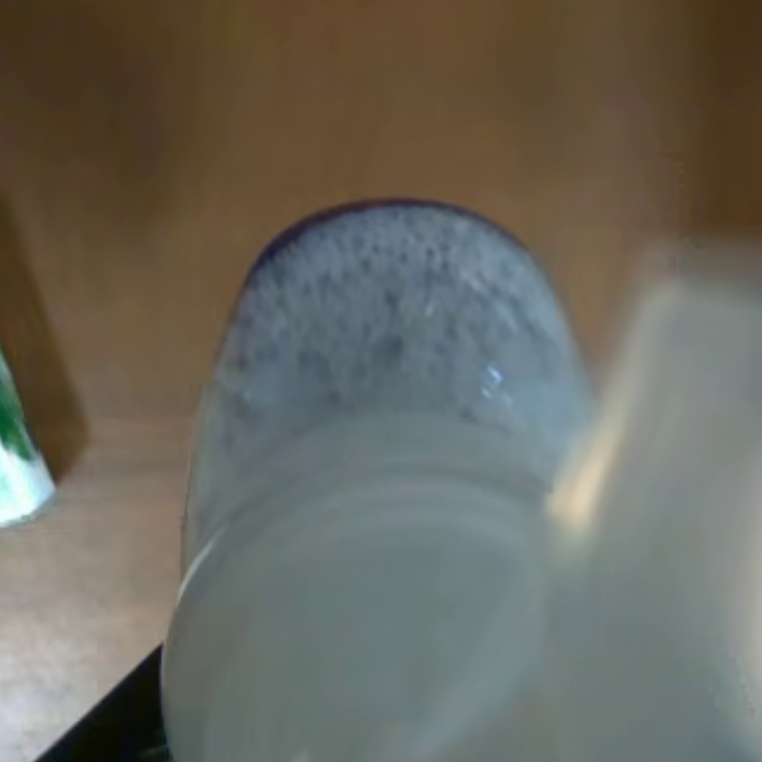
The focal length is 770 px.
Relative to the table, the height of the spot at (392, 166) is 0.0cm.
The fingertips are 17.6cm off the table.
